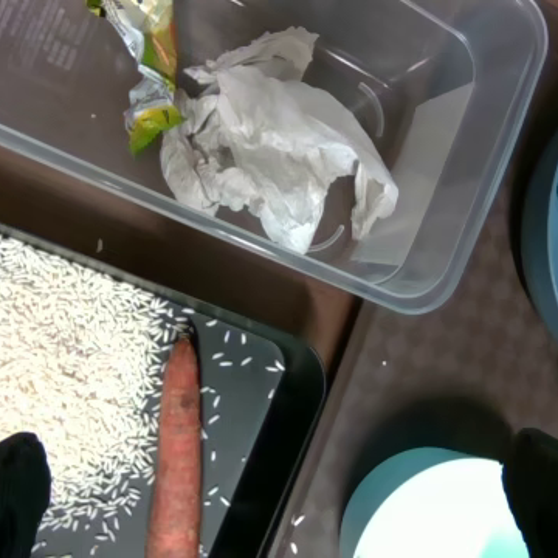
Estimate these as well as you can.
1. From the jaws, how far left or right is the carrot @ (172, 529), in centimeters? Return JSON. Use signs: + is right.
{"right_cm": -4.8}
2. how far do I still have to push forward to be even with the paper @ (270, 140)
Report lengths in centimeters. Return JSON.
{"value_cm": 14.8}
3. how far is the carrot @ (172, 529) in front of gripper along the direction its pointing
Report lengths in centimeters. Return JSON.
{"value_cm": 9.5}
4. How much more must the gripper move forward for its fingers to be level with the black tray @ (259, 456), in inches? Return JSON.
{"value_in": 5.3}
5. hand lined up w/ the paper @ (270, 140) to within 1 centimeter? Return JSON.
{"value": false}
